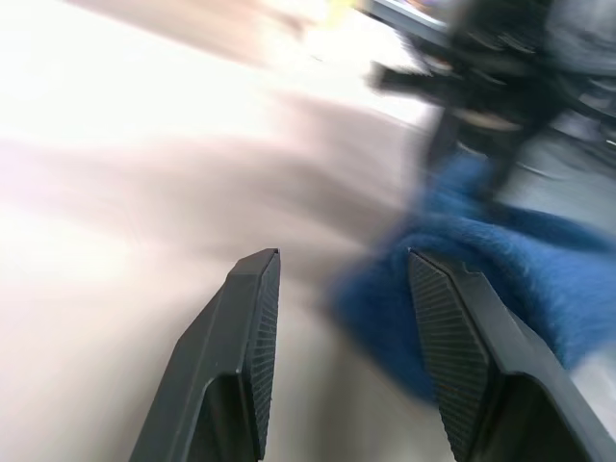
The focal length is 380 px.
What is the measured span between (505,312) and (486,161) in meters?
0.106

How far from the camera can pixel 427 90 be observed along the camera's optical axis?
166 mm

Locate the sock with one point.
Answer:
(501,278)

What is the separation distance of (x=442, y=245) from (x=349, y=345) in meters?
0.049

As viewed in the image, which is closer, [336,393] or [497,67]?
[336,393]

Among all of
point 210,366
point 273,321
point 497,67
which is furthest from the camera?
point 497,67

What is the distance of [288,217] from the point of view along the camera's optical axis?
13.5 cm

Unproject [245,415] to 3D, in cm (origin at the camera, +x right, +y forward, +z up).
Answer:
(-1.1, 6.4, -3.1)

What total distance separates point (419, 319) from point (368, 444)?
0.032 metres

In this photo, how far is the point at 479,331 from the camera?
64 millimetres

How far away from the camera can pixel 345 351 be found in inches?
4.09

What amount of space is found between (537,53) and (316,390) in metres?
0.133

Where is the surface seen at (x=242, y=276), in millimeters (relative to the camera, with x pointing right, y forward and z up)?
(-14, 80, -9)

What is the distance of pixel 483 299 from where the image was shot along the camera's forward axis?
70mm

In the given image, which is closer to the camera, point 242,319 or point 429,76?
point 242,319

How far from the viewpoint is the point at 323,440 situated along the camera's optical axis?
0.281 ft

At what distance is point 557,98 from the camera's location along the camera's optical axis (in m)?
0.136

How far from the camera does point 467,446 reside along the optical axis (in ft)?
0.214
